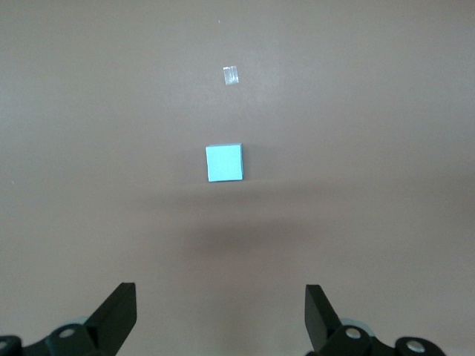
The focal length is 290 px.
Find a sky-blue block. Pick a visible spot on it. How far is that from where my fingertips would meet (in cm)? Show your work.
Where the fingertips would meet: at (221, 289), depth ~ 16.4 cm
Sky-blue block: at (223, 157), depth ~ 48.9 cm
Ahead = object depth - fingertip depth = 48.9 - 16.4 = 32.5 cm
Right of the fingertips ~ -1.7 cm
Down from the fingertips ~ -10.2 cm
Distance = sqrt(ahead**2 + right**2 + down**2) = sqrt(32.5**2 + (-1.7)**2 + (-10.2)**2) = 34.1 cm
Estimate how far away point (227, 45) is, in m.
0.504
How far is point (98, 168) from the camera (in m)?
0.548
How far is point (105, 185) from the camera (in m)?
0.554
